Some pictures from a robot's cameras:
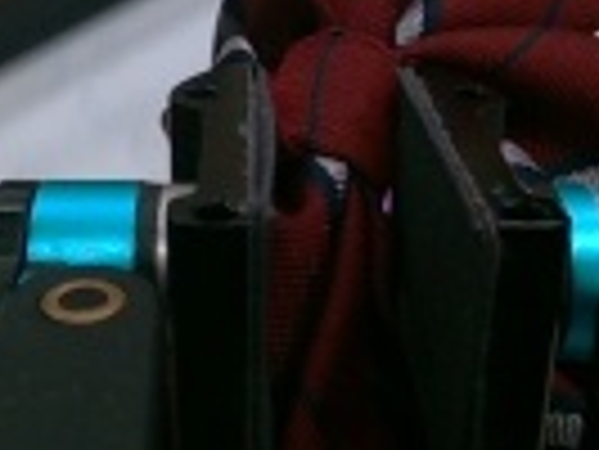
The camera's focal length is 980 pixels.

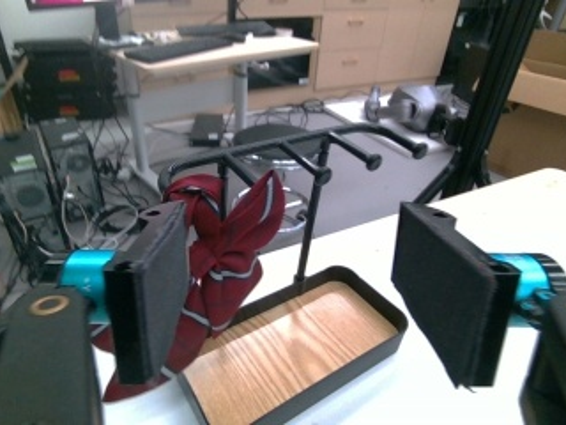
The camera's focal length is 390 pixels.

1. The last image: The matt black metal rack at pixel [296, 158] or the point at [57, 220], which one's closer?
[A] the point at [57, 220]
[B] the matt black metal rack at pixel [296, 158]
[B] the matt black metal rack at pixel [296, 158]
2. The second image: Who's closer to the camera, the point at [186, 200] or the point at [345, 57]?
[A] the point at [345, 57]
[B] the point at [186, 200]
[B] the point at [186, 200]
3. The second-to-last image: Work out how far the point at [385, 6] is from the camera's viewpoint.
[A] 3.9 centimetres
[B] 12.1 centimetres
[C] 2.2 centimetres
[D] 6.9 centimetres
[B] 12.1 centimetres
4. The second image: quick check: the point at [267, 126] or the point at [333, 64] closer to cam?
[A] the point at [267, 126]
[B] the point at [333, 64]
[A] the point at [267, 126]
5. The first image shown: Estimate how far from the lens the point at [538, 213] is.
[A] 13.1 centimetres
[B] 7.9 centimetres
[B] 7.9 centimetres
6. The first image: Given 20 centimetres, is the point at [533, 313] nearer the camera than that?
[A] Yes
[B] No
[A] Yes
